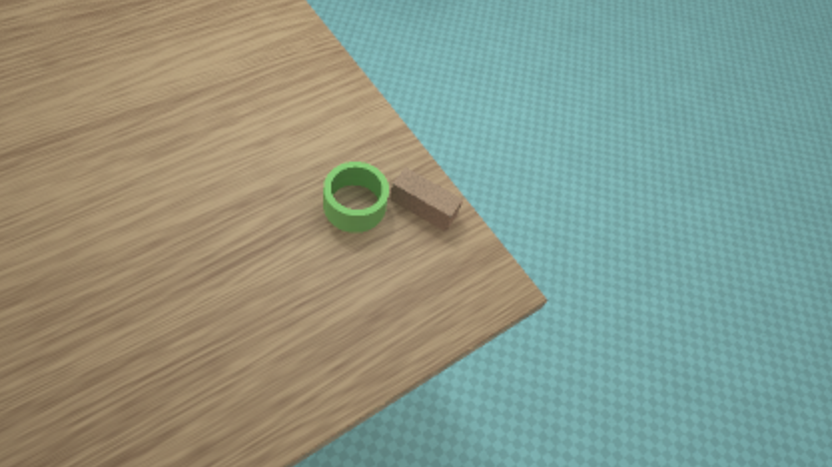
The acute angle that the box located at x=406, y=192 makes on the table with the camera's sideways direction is 31 degrees.
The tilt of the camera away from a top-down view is 31 degrees.
